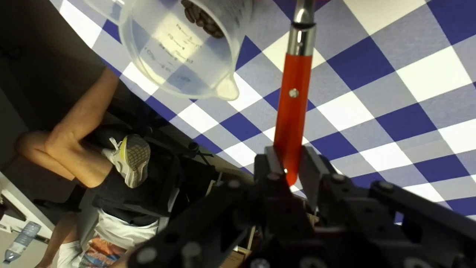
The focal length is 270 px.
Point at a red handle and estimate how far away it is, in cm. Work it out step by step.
Location: (296, 75)
Opposite edges: (277, 118), (304, 121)
Apparent size = sqrt((304 - 277)**2 + (121 - 118)**2) = 27 px
Physical size ~ 1.5 cm
Depth = focal length * physical size / apparent size = 270 * 1.5 / 27 = 15.0 cm
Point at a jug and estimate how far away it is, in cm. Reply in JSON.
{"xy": [186, 72], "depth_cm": 21.0}
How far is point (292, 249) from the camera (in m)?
0.077
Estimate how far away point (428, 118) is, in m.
0.272
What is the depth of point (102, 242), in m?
1.475
